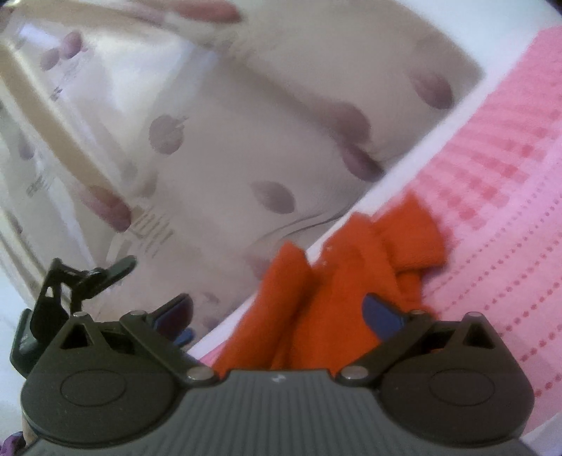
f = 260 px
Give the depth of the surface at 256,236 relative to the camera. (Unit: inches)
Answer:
approximately 19.4 inches
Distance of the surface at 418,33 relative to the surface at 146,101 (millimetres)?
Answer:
approximately 484 millimetres
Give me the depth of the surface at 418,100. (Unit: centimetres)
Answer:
approximately 31.2 centimetres
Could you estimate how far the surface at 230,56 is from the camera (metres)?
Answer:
approximately 0.324 metres
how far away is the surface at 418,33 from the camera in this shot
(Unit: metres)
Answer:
approximately 0.264 metres
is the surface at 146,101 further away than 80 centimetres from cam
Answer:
no
